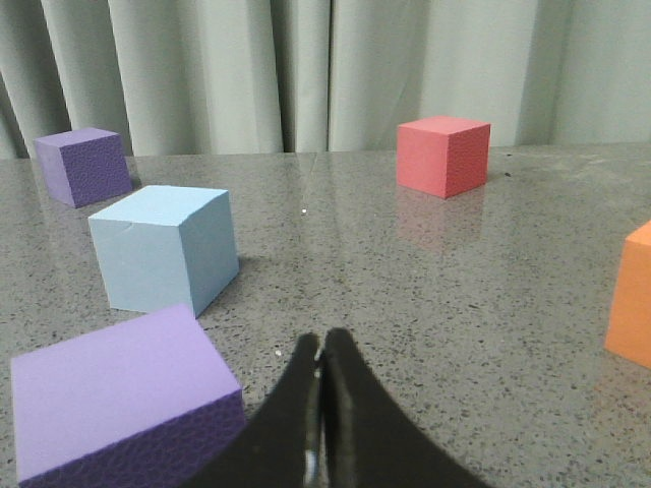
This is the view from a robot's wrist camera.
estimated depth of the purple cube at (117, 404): 15.0 centimetres
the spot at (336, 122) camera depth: 62.7 centimetres
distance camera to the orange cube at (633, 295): 23.6 centimetres
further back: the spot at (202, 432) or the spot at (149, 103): The spot at (149, 103)
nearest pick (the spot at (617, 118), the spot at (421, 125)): The spot at (421, 125)
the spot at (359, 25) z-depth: 57.1 centimetres
